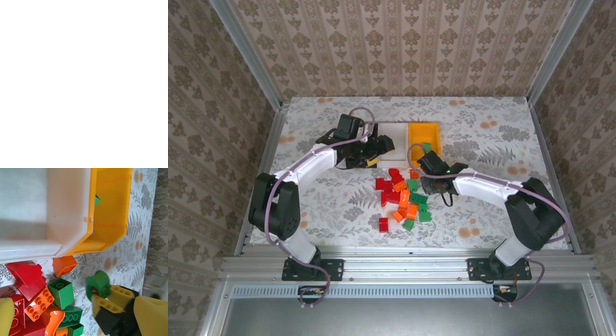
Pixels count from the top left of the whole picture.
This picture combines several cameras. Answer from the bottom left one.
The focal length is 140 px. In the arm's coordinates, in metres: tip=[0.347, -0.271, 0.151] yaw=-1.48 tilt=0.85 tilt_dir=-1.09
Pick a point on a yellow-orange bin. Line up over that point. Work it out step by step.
Yellow-orange bin: at (112, 210)
Going straight down, the gripper lands at: (2, 268)
Gap right in the image ≈ 0.196 m
Gap up in the image ≈ 0.088 m
Image right, in the arm's axes = (cos(yaw), sin(yaw)) = (cos(-1.48), sin(-1.48)) = (0.091, -0.996)
Image up, in the arm's axes = (-sin(yaw), cos(yaw)) = (0.996, 0.091)
Move = gap right * image right + gap up * image up = 0.196 * (0.091, -0.996) + 0.088 * (0.996, 0.091) = (0.105, -0.187) m
New position = tip + move = (0.347, -0.271) + (0.105, -0.187) = (0.452, -0.458) m
Distance to move = sqrt(0.105^2 + (-0.187)^2) = 0.214 m
Already lined up (within 0.02 m)? 0.214 >= 0.02, so no
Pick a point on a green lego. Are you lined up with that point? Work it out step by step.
Green lego: at (98, 282)
Going straight down, the gripper lands at: (2, 268)
Gap right in the image ≈ 0.145 m
Gap up in the image ≈ -0.046 m
Image right, in the arm's axes = (cos(yaw), sin(yaw)) = (cos(-1.48), sin(-1.48)) = (0.091, -0.996)
Image up, in the arm's axes = (-sin(yaw), cos(yaw)) = (0.996, 0.091)
Move = gap right * image right + gap up * image up = 0.145 * (0.091, -0.996) + (-0.046) * (0.996, 0.091) = (-0.033, -0.149) m
New position = tip + move = (0.347, -0.271) + (-0.033, -0.149) = (0.314, -0.420) m
Distance to move = sqrt((-0.033)^2 + (-0.149)^2) = 0.153 m
Lined up (within 0.02 m)? 0.153 >= 0.02, so no
